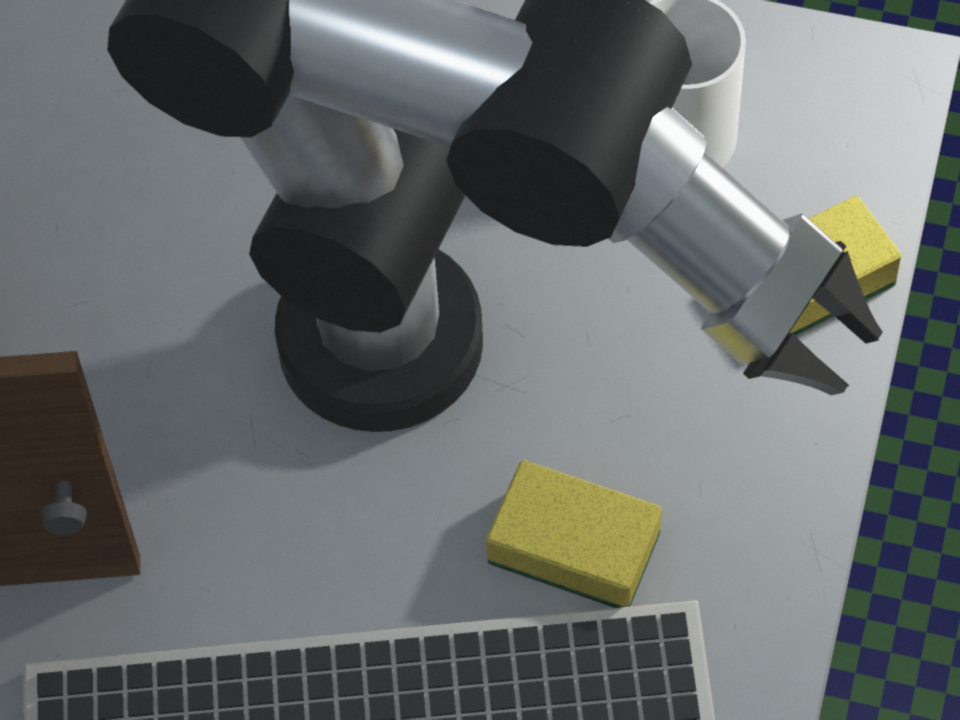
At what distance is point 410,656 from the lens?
1.745m

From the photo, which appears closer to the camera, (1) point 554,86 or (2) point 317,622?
(1) point 554,86

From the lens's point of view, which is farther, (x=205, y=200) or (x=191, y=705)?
(x=205, y=200)

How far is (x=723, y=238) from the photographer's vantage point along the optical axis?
1587mm

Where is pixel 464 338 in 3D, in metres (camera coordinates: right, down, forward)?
(-0.010, -0.014, 1.841)

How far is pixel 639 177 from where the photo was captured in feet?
5.140

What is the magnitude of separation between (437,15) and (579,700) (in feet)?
1.481

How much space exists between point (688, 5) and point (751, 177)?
0.135 meters

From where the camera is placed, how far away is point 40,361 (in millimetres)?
1567

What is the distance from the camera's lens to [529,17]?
5.193 feet

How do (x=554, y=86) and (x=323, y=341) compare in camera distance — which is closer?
(x=554, y=86)

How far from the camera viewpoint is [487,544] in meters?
1.769

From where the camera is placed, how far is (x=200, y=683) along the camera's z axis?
5.719 feet

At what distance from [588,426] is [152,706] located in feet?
1.140

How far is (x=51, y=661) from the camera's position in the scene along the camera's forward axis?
69.65 inches

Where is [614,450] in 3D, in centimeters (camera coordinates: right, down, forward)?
(9.0, 6.0, 183.4)

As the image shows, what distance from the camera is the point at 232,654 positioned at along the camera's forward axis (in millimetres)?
1753

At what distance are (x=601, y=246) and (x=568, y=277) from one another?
0.034m

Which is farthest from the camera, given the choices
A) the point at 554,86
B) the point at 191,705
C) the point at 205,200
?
the point at 205,200

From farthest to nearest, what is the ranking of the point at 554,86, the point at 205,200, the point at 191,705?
the point at 205,200, the point at 191,705, the point at 554,86

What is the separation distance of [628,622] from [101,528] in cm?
34.0

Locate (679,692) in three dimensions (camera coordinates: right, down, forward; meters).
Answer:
(0.126, 0.209, 1.730)
